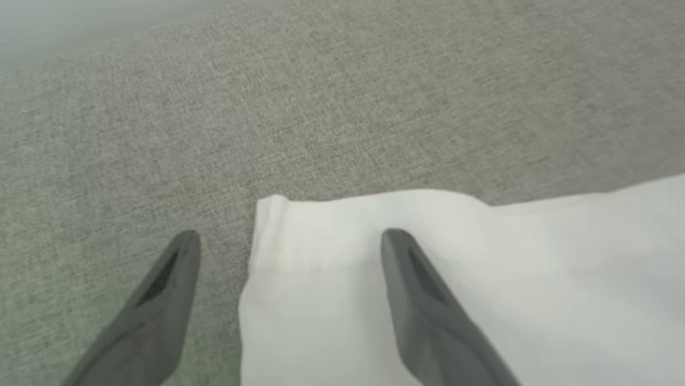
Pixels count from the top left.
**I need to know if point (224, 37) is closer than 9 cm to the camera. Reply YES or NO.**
NO

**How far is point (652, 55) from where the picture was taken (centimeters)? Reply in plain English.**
From the lens, point (652, 55) is about 16.8 cm away.

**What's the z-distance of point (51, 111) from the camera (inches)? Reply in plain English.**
From where the picture was taken, point (51, 111) is about 5.0 in away.

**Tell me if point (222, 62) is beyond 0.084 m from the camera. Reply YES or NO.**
YES

